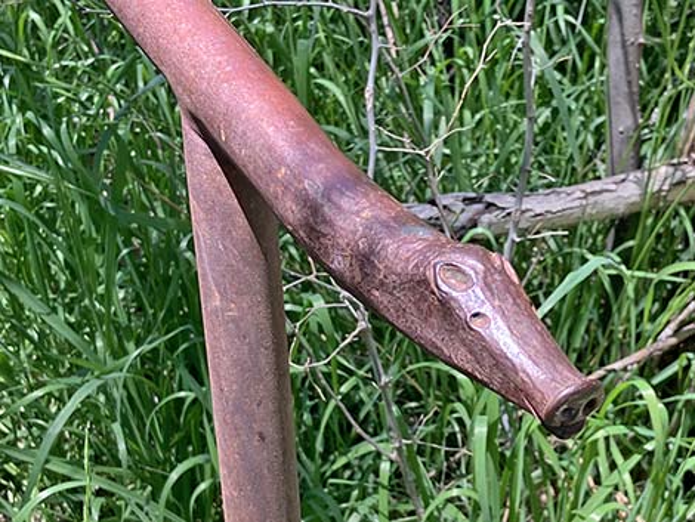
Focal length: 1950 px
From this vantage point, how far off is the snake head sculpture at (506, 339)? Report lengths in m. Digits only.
1.133
